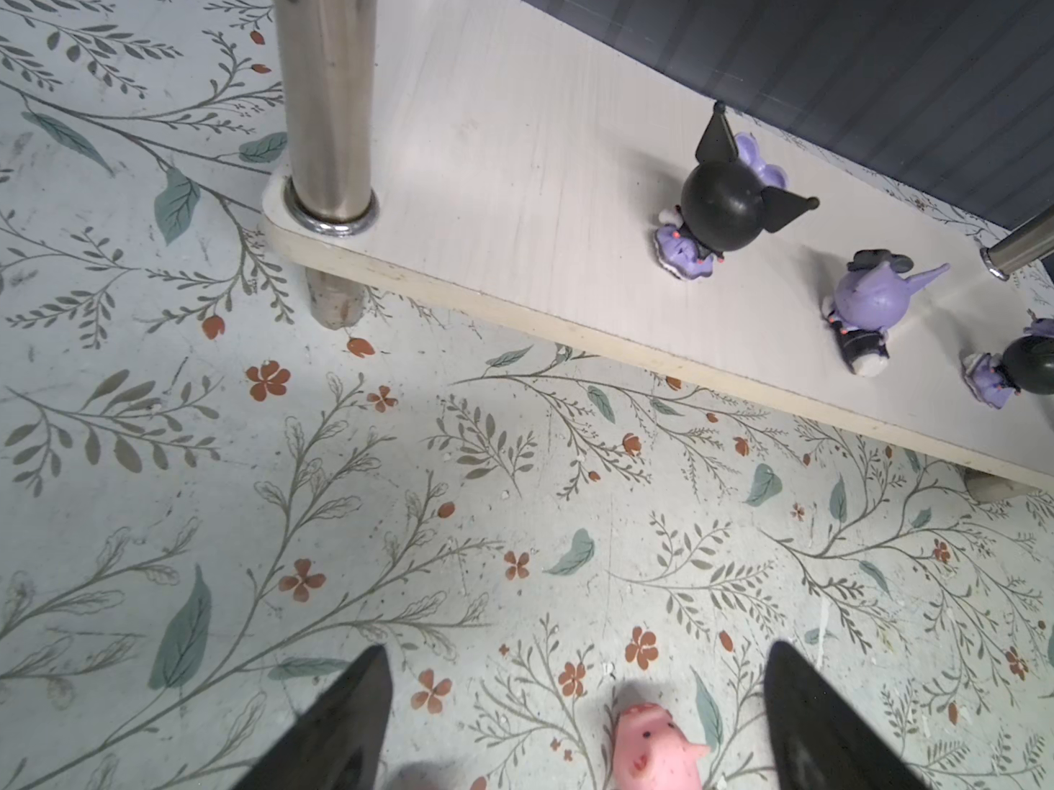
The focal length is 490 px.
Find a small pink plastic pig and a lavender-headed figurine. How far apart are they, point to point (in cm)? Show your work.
Small pink plastic pig: pixel (656, 755), depth ~ 18.2 cm
Lavender-headed figurine: pixel (867, 306), depth ~ 24.5 cm
Offset across the image ~ 20.5 cm
Depth offset = 24.5 - 18.2 = 6.3 cm
Straight-line distance = sqrt(offset across the image**2 + depth offset**2) = sqrt(20.5**2 + 6.3**2) = 21.4 cm
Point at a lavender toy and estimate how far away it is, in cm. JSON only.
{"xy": [1045, 360], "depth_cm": 27.0}
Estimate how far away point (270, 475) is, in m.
0.191
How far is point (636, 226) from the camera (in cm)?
23.8
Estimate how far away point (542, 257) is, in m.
0.205
